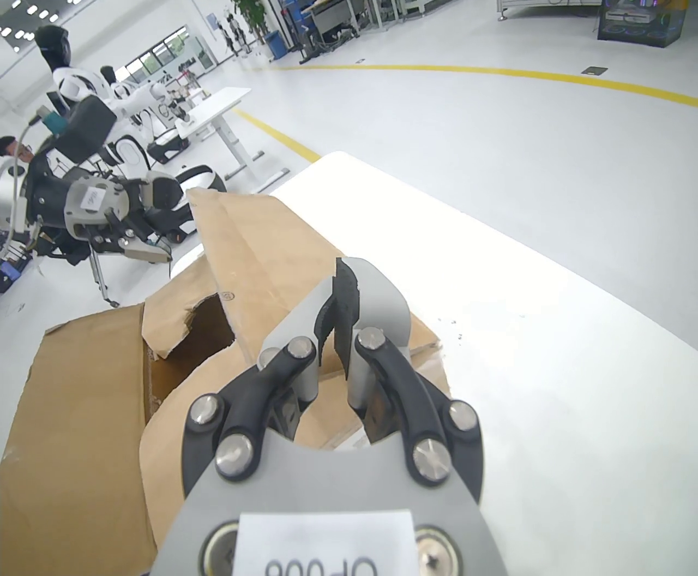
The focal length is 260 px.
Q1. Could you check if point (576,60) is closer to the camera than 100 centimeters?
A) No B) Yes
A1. A

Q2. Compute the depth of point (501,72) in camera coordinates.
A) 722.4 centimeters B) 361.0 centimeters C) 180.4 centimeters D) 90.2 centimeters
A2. C

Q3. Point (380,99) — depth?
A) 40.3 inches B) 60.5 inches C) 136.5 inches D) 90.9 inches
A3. D

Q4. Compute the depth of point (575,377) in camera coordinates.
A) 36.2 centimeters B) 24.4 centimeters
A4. B

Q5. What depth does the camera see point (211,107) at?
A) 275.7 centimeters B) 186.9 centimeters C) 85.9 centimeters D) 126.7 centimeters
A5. B

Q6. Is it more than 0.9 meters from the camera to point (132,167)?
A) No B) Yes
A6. B

